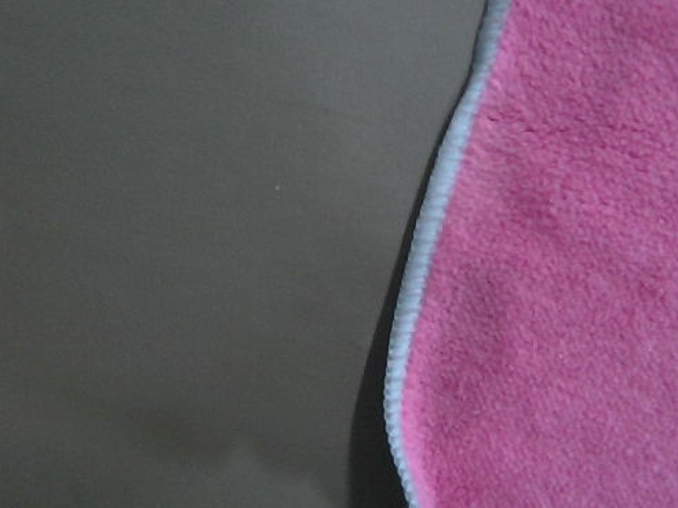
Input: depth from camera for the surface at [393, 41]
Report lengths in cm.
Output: 16.2
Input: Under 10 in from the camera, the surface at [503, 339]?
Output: Yes.
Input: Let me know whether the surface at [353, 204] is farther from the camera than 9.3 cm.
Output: Yes.
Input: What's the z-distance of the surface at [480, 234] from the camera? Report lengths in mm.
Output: 164
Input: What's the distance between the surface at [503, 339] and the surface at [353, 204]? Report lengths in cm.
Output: 5.3
